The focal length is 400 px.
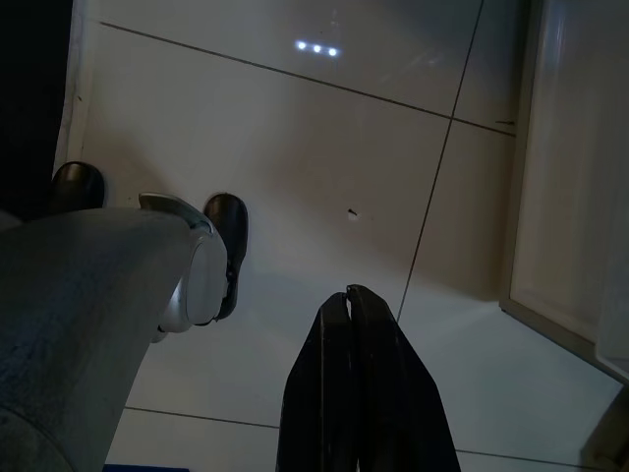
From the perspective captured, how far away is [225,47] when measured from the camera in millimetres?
606

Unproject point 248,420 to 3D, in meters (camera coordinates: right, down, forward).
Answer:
(-0.116, 0.328, 0.689)

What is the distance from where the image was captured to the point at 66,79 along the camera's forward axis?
23.26 inches

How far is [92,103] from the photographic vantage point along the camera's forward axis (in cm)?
60.1

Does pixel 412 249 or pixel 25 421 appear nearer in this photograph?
pixel 25 421

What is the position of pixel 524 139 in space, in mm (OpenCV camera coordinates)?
(320, -142, 605)

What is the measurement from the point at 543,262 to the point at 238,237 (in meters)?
0.460

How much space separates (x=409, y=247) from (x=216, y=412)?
1.432ft

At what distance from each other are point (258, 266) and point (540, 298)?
432 mm

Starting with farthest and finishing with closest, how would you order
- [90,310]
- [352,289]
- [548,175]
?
[548,175]
[90,310]
[352,289]

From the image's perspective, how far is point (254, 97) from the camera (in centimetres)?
62.1

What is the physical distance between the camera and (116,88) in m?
0.602

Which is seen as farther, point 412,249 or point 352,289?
point 412,249

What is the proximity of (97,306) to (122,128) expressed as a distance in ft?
1.791

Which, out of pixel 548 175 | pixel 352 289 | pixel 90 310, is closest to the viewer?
pixel 352 289

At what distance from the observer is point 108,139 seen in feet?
2.005

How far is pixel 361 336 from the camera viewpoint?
81mm

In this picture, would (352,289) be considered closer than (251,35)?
Yes

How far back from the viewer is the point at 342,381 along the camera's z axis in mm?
72

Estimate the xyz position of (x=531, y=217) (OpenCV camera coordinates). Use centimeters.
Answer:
(32.7, -2.1, 59.9)

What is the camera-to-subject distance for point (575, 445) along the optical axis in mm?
811

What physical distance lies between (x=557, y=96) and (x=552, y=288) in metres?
0.273

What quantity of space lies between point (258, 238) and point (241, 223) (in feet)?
0.131
